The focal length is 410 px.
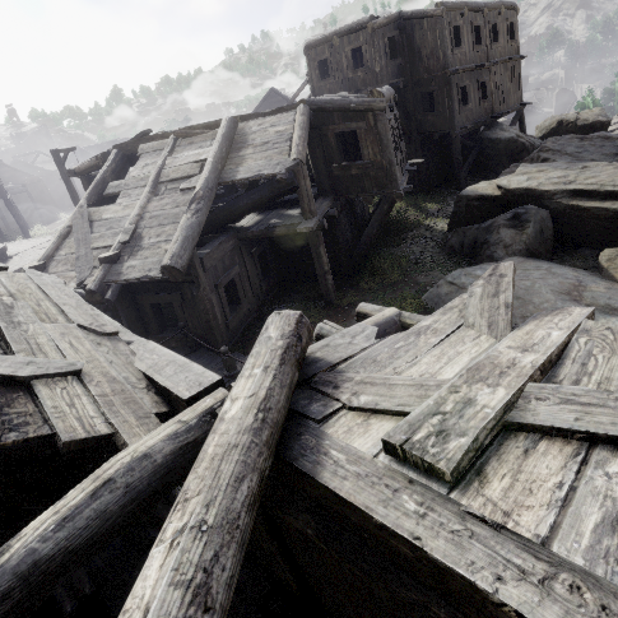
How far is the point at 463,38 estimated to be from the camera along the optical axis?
62.5 feet

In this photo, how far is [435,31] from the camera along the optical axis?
18053 millimetres

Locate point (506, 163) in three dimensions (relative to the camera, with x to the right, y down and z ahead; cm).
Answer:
(1029, -759, 2009)

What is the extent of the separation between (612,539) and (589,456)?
59 centimetres

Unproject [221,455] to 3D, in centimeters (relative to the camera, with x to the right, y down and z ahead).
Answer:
(-49, 82, 243)

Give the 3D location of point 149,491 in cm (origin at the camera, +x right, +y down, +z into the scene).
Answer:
(-111, 126, 305)

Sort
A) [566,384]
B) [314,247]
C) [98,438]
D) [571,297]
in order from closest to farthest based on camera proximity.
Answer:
1. [566,384]
2. [98,438]
3. [571,297]
4. [314,247]

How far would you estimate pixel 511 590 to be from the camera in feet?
6.21

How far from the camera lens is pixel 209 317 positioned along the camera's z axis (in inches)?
421

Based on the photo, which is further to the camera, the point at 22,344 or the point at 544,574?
the point at 22,344

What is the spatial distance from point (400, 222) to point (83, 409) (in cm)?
1542

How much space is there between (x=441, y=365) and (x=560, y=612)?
2.02 metres

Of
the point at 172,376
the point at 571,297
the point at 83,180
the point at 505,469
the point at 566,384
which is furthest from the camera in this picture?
the point at 83,180

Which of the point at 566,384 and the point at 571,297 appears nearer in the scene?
the point at 566,384

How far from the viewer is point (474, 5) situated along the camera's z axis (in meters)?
19.2

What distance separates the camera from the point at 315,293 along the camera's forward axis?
12899 mm

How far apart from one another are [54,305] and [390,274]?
31.5ft

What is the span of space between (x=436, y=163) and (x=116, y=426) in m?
23.2

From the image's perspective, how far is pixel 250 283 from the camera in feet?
42.1

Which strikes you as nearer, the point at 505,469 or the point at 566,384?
the point at 505,469

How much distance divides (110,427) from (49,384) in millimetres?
744

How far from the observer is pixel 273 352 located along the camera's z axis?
10.8ft

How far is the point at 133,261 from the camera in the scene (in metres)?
10.3
